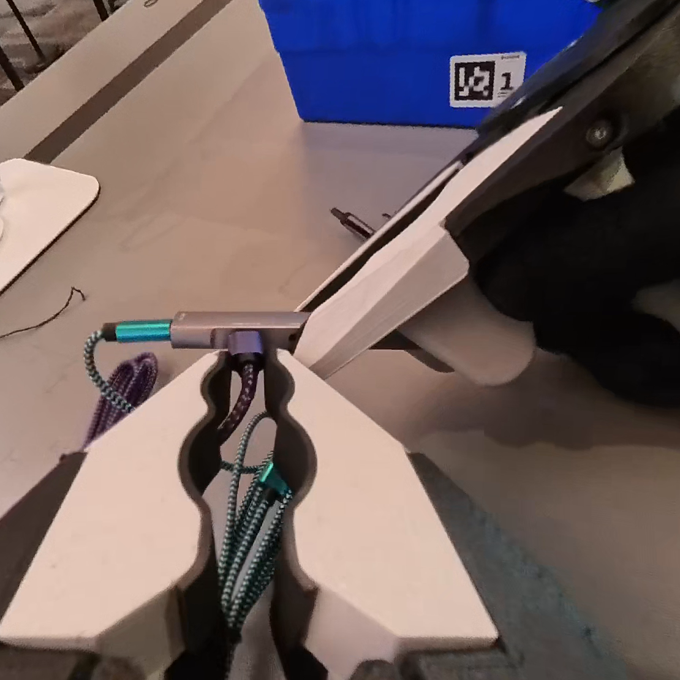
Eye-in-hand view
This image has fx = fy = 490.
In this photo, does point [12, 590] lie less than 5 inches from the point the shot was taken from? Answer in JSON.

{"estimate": true}

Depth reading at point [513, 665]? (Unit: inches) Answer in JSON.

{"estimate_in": 2.4}

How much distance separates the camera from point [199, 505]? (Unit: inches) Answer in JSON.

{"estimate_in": 3.1}

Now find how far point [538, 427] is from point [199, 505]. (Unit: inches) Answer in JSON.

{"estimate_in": 6.9}

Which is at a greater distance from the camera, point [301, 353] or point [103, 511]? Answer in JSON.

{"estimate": "point [301, 353]"}

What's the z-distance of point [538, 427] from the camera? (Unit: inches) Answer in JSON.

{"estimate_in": 8.6}

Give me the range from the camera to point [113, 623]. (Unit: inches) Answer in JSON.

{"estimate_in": 2.2}

